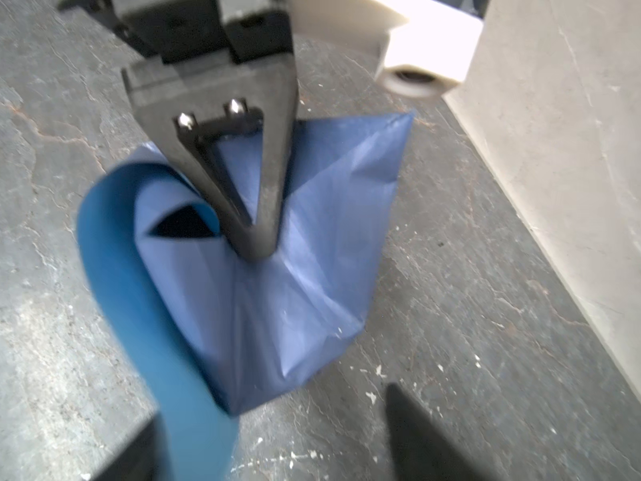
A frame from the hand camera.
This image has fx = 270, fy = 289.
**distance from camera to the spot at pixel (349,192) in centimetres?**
11.7 cm

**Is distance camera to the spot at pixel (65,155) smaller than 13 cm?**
no

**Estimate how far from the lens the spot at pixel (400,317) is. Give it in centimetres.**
30.8 cm

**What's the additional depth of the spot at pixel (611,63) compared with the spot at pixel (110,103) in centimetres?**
9.8 cm

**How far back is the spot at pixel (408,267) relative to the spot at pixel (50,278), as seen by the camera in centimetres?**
13.8 cm

